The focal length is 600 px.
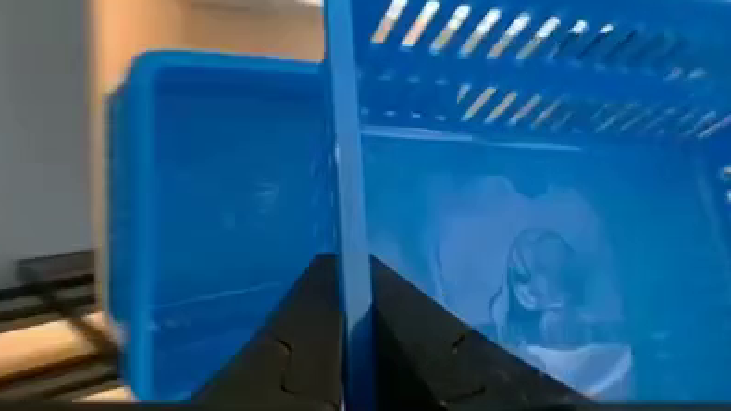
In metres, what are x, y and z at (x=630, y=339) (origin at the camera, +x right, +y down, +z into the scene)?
(0.077, 0.039, 0.191)

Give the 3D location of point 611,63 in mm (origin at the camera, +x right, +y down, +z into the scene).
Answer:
(64, -38, 167)

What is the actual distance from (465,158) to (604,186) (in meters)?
0.05

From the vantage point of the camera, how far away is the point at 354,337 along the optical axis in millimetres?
85

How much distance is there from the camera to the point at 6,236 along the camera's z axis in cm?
33.2

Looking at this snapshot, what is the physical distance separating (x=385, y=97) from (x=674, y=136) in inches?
4.23

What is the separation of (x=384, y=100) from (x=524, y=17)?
0.137ft

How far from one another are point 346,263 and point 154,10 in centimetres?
17.8

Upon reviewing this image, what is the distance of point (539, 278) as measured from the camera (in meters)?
0.18

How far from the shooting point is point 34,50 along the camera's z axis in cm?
32.6

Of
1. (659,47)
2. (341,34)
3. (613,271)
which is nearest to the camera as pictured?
(341,34)

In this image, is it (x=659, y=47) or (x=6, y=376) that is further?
(x=6, y=376)

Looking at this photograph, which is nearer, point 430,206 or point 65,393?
point 430,206

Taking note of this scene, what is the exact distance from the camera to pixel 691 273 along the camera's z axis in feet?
0.68

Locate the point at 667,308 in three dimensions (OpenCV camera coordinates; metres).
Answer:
(0.091, 0.031, 0.200)

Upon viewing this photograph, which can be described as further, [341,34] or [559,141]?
[559,141]

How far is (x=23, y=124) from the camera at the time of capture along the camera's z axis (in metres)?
0.33

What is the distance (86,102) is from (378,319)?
13.17 inches

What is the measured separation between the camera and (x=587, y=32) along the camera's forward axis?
15.2cm

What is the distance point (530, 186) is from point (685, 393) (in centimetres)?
7.6

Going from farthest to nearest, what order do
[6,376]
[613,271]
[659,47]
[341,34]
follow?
[6,376], [613,271], [659,47], [341,34]

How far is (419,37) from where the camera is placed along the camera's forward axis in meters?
0.14

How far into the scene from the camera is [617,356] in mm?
188
